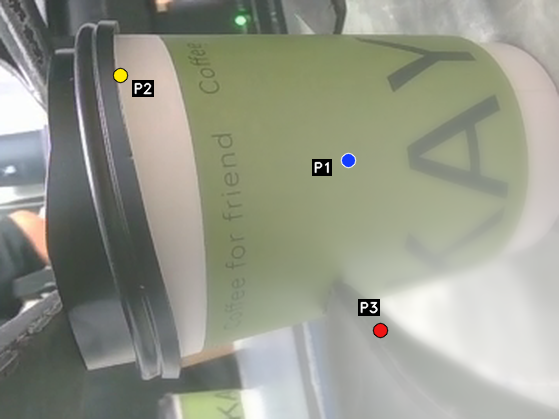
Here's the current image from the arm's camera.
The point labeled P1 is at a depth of 0.13m.
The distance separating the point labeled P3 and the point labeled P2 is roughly 0.07m.
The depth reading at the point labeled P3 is 0.11m.
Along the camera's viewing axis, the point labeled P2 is 0.12m out.
